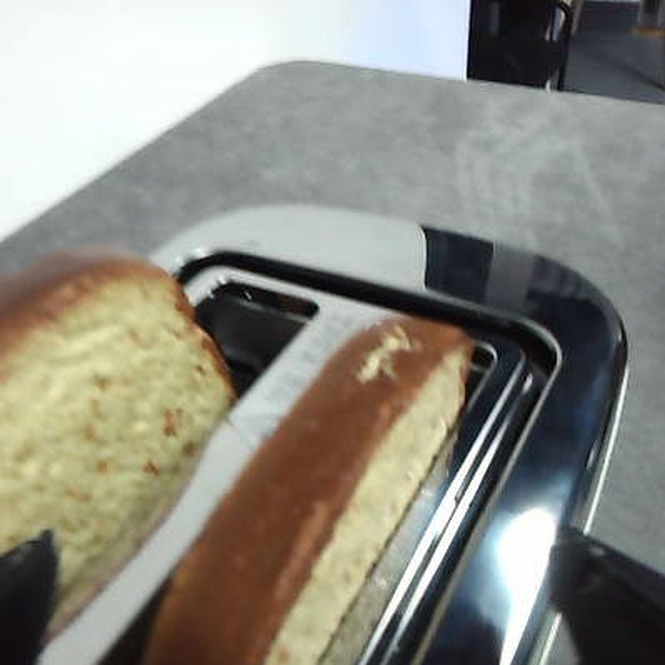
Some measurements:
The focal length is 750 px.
### From the wrist camera view, how far is the bread at (257, 599) from the fingertips?
approx 22 millimetres

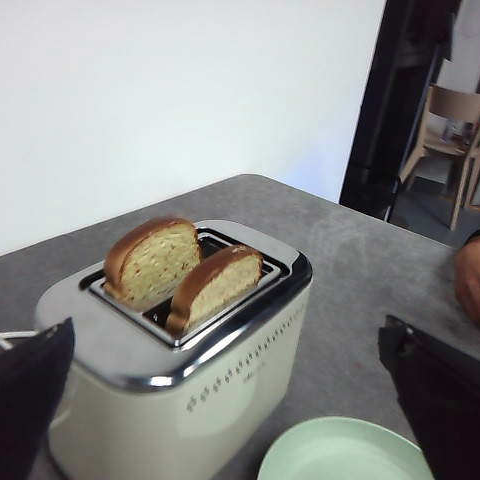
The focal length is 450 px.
### From the wrist camera view, how far is the bread at (152, 259) from the fingertips?
approx 279 millimetres

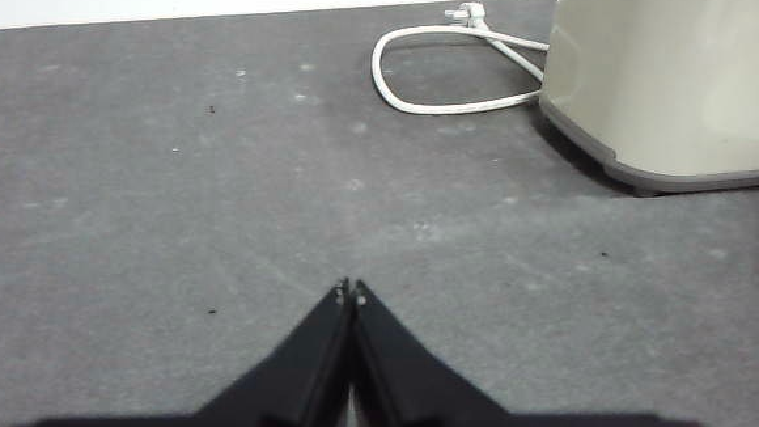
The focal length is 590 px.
### From the wrist camera view, how far is the toaster at (652, 71) from the fingertips?
approx 287 millimetres

